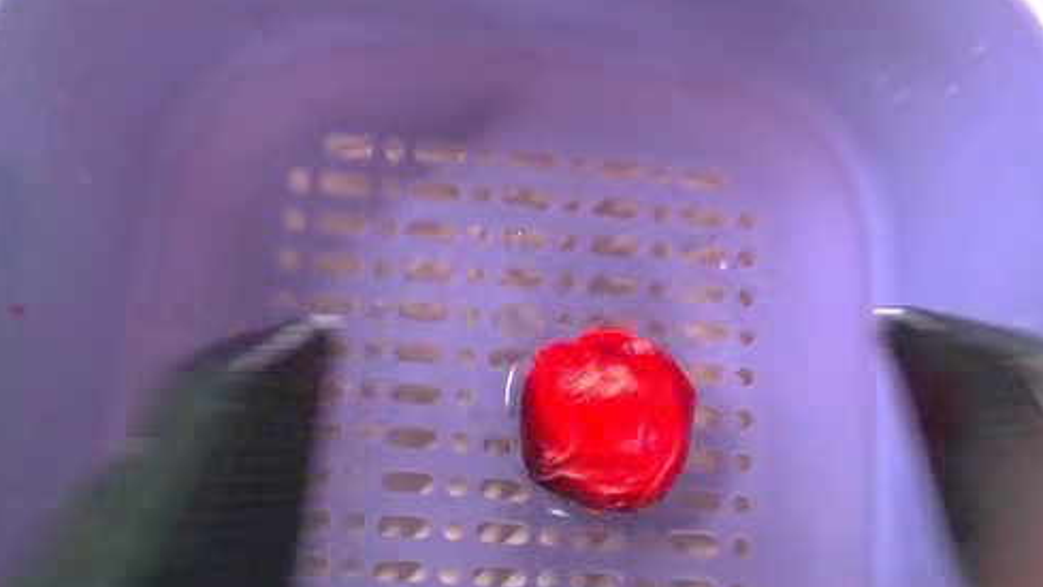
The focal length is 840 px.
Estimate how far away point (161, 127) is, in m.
0.150
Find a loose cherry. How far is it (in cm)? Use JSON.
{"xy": [604, 421], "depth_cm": 14.3}
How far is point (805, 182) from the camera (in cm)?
16.9
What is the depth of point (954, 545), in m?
0.092
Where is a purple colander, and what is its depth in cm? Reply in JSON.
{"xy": [491, 11], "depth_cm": 15.3}
